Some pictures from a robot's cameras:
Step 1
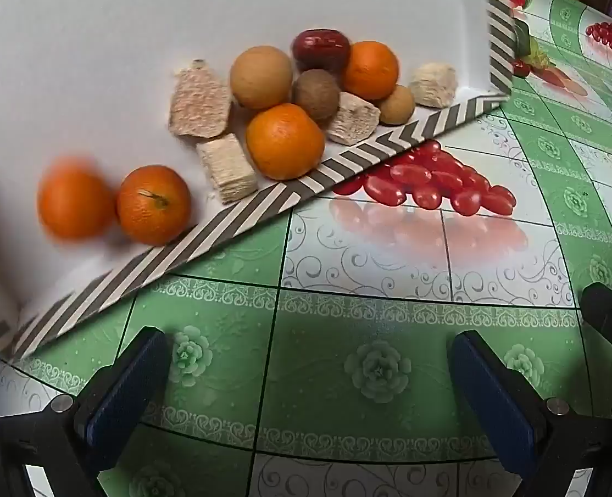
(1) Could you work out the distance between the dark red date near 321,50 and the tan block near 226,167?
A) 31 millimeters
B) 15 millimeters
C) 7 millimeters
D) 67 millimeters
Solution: D) 67 millimeters
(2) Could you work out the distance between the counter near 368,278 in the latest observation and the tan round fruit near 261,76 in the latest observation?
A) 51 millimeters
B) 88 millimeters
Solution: B) 88 millimeters
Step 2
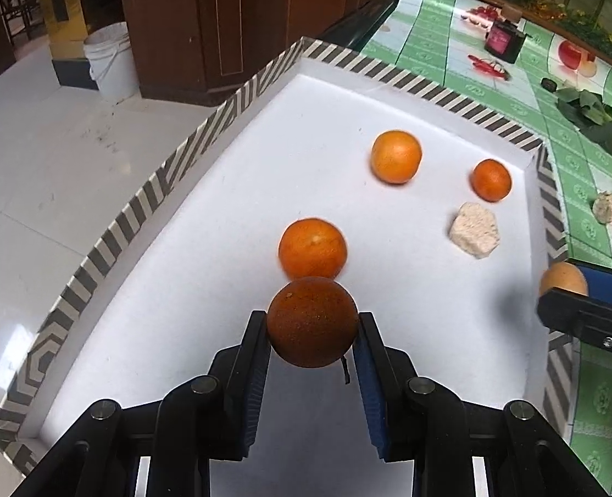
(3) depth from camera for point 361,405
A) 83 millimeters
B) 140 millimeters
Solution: B) 140 millimeters
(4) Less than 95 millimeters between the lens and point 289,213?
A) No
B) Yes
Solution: A) No
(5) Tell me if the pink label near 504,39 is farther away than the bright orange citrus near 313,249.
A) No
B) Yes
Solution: B) Yes
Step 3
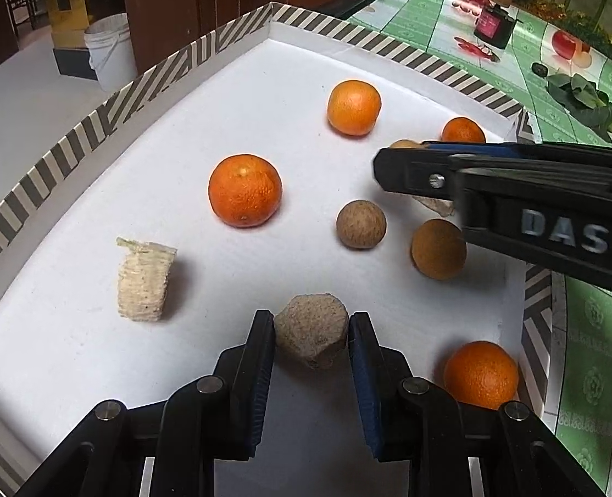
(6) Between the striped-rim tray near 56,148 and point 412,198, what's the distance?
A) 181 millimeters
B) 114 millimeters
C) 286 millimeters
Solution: A) 181 millimeters
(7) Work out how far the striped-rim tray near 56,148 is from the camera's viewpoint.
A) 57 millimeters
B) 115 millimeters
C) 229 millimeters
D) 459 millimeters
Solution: B) 115 millimeters
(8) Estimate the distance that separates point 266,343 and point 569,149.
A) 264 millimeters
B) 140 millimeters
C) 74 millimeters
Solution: B) 140 millimeters
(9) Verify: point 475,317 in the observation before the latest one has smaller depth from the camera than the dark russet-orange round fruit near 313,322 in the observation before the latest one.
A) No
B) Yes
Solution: A) No
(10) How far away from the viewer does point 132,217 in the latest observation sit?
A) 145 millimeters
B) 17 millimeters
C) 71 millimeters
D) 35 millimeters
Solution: A) 145 millimeters
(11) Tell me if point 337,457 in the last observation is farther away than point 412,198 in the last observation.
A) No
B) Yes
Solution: A) No
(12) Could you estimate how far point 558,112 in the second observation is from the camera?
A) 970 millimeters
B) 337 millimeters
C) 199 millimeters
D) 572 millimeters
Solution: B) 337 millimeters
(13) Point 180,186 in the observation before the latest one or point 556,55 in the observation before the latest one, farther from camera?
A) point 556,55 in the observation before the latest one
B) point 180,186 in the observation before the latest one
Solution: A) point 556,55 in the observation before the latest one
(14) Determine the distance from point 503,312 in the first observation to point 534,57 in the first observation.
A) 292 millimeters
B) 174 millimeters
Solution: A) 292 millimeters
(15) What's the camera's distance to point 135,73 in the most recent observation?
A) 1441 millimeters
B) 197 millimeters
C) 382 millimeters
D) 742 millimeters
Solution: A) 1441 millimeters
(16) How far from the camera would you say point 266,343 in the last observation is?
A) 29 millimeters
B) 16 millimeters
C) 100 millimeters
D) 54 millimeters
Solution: C) 100 millimeters
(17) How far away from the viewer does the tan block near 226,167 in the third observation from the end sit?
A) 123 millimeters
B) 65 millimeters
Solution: A) 123 millimeters
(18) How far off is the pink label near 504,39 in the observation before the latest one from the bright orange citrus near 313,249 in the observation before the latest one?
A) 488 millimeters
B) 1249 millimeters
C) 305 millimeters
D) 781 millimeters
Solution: A) 488 millimeters
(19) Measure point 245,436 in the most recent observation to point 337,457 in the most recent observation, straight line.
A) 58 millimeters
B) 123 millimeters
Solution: A) 58 millimeters
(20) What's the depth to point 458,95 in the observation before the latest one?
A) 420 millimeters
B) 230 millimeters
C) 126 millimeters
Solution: B) 230 millimeters
